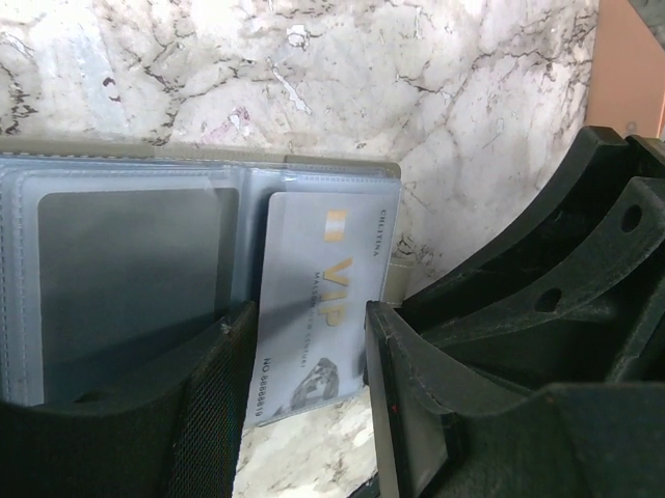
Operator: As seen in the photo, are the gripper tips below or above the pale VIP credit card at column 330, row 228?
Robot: In the photo, the gripper tips are below the pale VIP credit card at column 330, row 228.
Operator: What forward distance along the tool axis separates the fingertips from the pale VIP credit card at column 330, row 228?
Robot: Looks like 1.0 inches.
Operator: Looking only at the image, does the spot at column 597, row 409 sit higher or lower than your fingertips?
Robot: In the image, the spot at column 597, row 409 appears lower than the fingertips.
